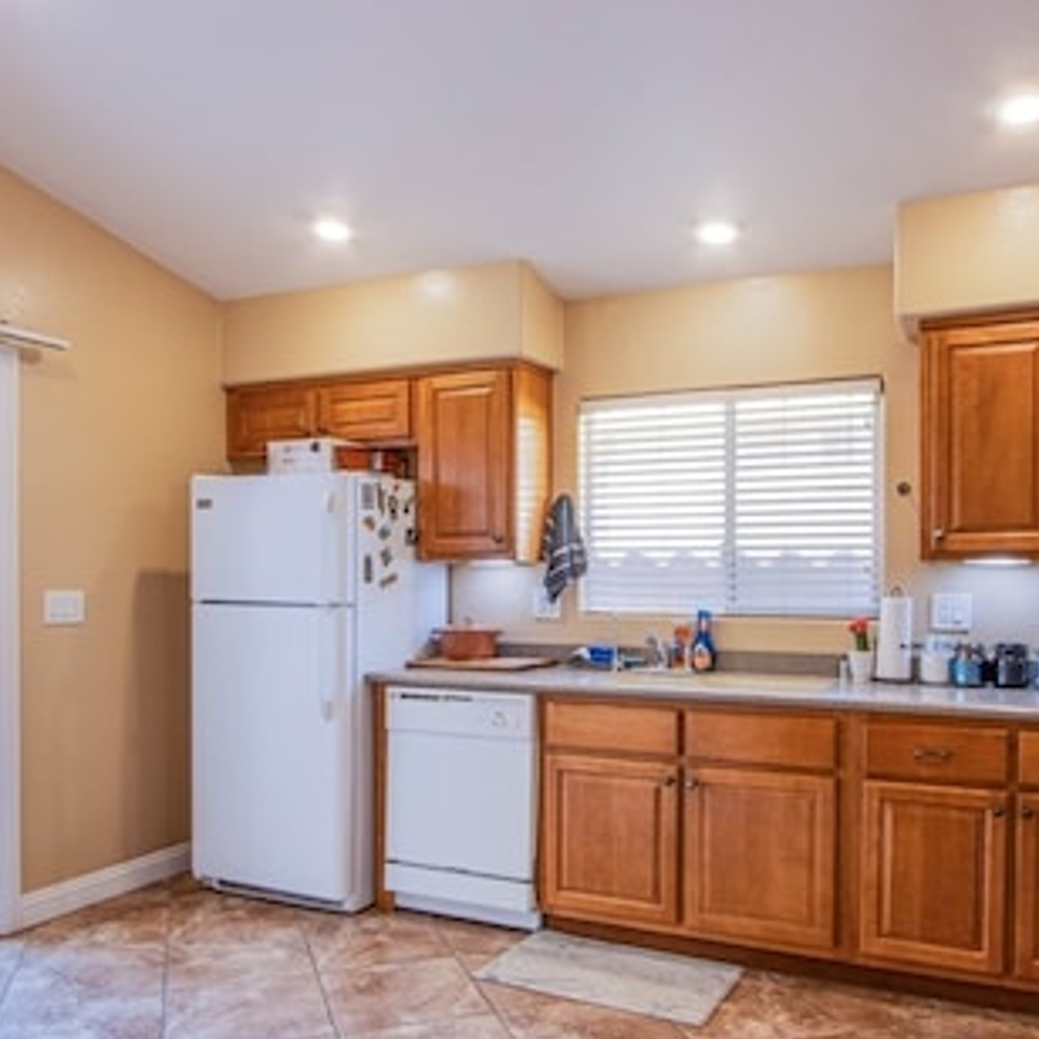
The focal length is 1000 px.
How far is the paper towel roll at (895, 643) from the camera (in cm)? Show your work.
Edges: (894, 593), (893, 682)
True span ≈ 30.8 cm
Span in the image = sqrt((894 - 893)^2 + (682 - 593)^2) = 89 px
Distance from the camera = focal length * true span / span in the image = 1000 * 30.8 / 89 = 346.1 cm
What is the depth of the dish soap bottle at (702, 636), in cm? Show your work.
Edges: (702, 608), (702, 672)
True span ≈ 24.9 cm
Span in the image = 672 - 608 = 64 px
Distance from the camera = focal length * true span / span in the image = 1000 * 24.9 / 64 = 389.1 cm
